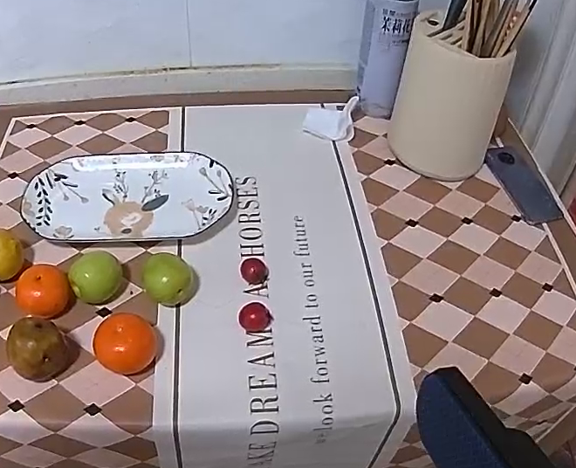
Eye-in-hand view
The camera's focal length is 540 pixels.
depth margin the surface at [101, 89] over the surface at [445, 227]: 12.3 cm.
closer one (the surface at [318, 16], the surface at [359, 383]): The surface at [359, 383].
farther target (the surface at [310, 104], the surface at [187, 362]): The surface at [310, 104].
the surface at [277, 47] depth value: 83.9 cm.
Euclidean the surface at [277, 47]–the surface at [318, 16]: 8.7 cm.
